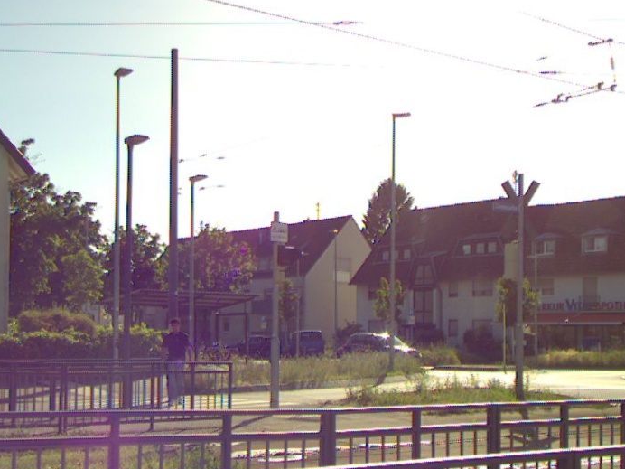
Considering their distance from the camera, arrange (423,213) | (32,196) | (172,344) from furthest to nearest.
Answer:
(423,213)
(32,196)
(172,344)

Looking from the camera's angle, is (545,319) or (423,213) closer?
(545,319)

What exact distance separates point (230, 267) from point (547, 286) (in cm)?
2562

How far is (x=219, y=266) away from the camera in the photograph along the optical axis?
74.2 m

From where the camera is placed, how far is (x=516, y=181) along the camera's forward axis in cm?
2016

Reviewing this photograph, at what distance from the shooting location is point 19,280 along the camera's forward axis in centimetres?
4879

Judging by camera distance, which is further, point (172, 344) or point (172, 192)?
point (172, 192)

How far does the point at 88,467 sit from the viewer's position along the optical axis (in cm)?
807

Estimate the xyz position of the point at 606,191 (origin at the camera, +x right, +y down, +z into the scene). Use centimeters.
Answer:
(2007, -272, 6502)

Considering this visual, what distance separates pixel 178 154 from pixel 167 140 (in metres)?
0.61

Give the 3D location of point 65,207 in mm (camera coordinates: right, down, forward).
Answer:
(-14625, -1571, 51599)

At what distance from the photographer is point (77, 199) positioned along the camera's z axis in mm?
52668

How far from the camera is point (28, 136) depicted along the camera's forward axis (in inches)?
1962

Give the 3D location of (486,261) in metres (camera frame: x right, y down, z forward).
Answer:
(12.28, 1.96, 66.04)

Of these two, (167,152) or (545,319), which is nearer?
(167,152)

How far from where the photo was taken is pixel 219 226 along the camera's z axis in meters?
76.4

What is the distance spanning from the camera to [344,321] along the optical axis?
71.4 metres

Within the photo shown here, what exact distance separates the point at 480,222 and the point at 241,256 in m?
18.9

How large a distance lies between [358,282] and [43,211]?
32.8 metres

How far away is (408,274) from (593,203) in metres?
14.1

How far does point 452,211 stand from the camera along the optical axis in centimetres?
7398

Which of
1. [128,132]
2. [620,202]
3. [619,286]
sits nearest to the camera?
[128,132]

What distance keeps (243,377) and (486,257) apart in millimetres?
45001
